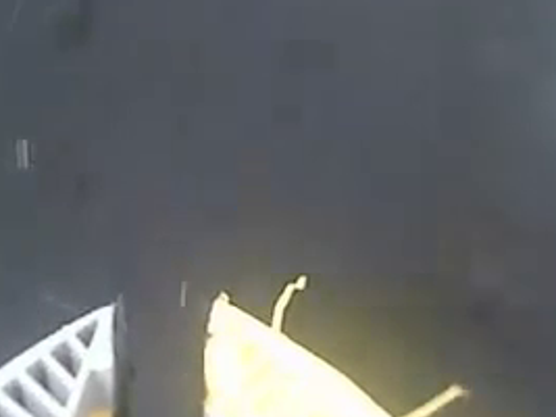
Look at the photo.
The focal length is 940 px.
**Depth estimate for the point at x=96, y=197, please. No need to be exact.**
I'd say 11 in.

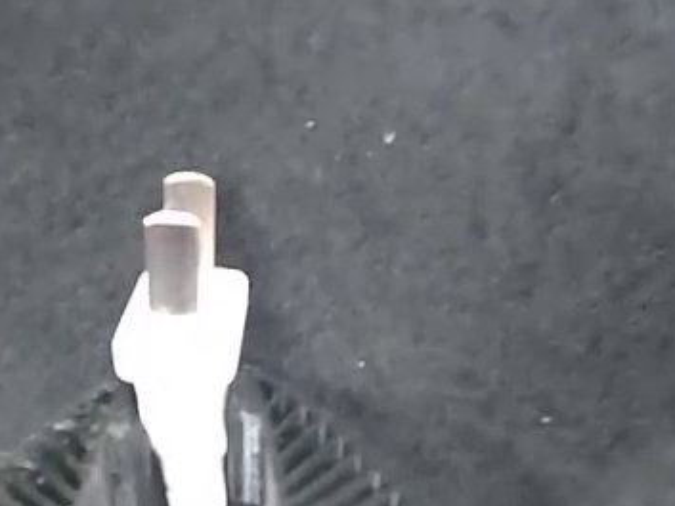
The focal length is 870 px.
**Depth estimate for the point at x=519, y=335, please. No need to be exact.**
I'd say 5 in.

